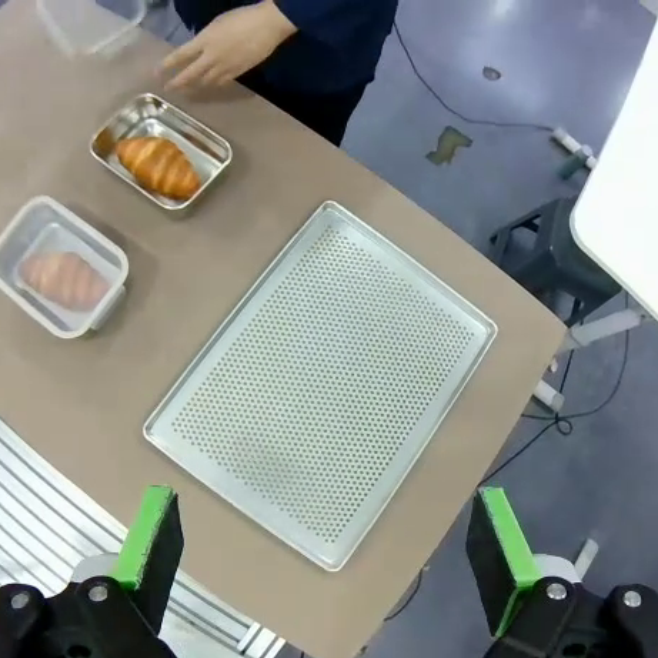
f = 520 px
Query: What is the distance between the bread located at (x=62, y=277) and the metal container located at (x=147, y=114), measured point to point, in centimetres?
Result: Just about 27.8 cm.
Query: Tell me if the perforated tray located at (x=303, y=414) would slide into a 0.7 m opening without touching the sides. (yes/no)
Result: yes
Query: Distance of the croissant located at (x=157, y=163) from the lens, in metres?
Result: About 0.642 m from the camera.
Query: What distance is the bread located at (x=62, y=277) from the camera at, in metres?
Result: 0.602 m or so.
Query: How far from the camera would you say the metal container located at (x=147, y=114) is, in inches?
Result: I'd say 26.8 in.
